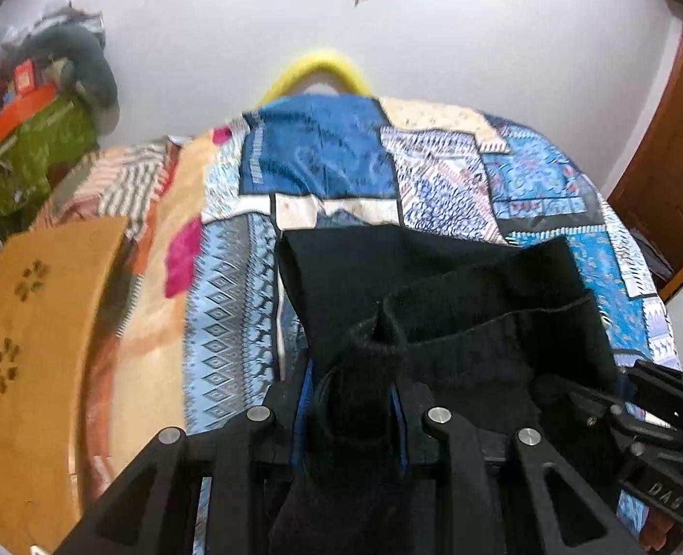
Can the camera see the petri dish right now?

no

